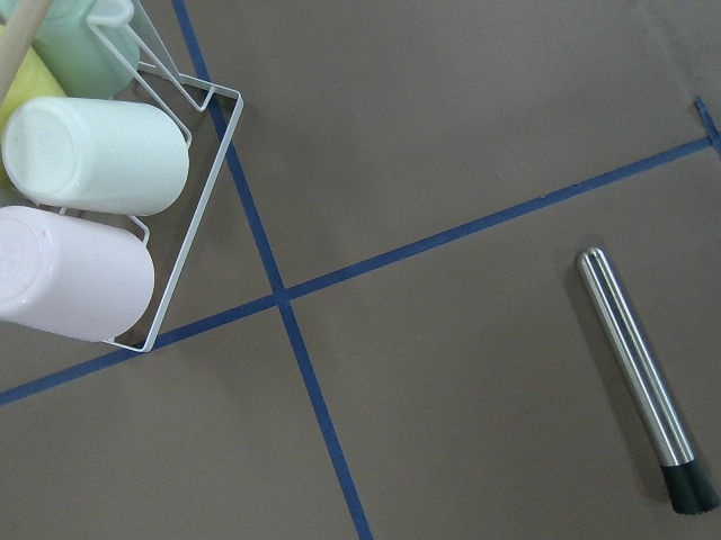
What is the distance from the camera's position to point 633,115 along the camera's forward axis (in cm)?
45.6

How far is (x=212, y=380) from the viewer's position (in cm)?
40.9

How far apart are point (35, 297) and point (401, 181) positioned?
11.09 inches

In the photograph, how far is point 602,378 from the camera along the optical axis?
1.365 ft

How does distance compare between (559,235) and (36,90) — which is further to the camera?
(559,235)

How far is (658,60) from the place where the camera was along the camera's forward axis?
46.6 centimetres

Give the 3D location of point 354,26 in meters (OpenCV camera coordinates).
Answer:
(-0.006, -0.220, 0.466)

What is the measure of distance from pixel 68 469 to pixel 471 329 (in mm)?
328

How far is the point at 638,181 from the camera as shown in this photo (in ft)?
1.46

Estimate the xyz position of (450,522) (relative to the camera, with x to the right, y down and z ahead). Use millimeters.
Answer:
(67, 188, 395)

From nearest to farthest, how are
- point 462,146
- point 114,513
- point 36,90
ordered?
point 36,90
point 114,513
point 462,146

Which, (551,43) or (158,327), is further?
(551,43)

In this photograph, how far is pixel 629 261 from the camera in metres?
0.43

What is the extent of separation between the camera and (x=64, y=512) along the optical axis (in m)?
0.39

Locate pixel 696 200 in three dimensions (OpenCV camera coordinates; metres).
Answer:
(0.285, -0.062, 0.444)

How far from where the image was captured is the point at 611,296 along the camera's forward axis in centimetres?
41.4

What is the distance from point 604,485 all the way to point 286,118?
0.39 m

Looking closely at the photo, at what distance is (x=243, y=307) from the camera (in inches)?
16.54

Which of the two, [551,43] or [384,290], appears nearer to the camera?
[384,290]

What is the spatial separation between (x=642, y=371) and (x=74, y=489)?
0.44m

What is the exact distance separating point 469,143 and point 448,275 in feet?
0.38

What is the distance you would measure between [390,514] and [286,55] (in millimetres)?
389

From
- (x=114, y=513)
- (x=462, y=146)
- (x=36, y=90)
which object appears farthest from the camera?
(x=462, y=146)
